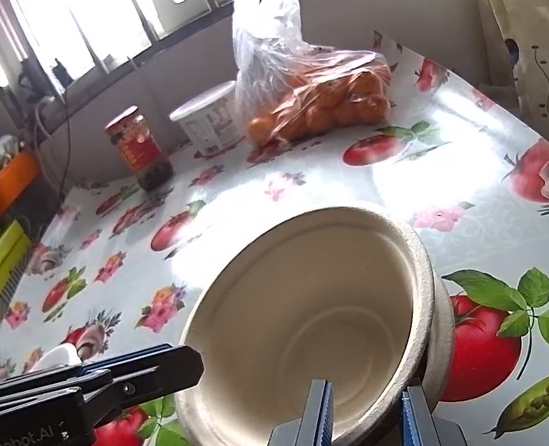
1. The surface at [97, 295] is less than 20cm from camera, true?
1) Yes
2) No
2
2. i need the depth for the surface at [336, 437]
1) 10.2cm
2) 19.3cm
1
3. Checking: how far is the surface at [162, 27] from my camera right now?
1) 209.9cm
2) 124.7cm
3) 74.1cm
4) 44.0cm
3
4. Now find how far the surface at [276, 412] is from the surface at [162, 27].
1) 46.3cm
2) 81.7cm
2
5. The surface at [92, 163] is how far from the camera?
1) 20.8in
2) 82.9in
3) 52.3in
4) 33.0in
4
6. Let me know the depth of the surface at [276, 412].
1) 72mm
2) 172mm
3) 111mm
2
